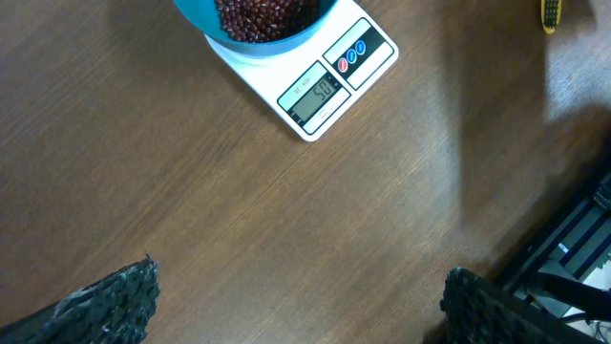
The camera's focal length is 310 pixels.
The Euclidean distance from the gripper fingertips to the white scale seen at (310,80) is 288mm.
